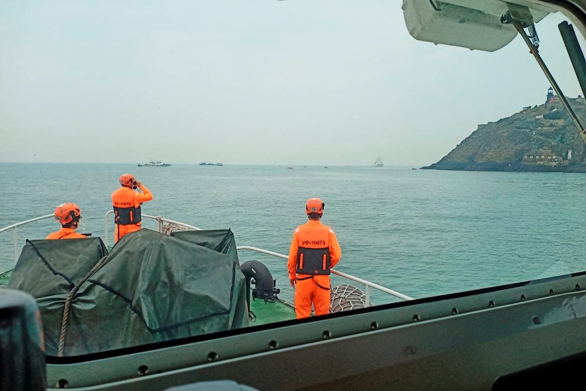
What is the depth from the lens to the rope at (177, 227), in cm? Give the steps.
Edge pixels: (162, 226), (196, 229)
Physical size across the line of sight ~ 38.2 cm
Apparent size = sqrt((196 - 162)**2 + (229 - 226)**2) = 34 px
Focal length ~ 400 px
Depth = focal length * physical size / apparent size = 400 * 38.2 / 34 = 449.4 cm
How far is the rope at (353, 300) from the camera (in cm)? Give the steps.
Edge pixels: (329, 311), (372, 303)
Physical size across the line of sight ~ 37.7 cm
Apparent size = sqrt((372 - 329)**2 + (311 - 303)**2) = 44 px
Depth = focal length * physical size / apparent size = 400 * 37.7 / 44 = 342.7 cm
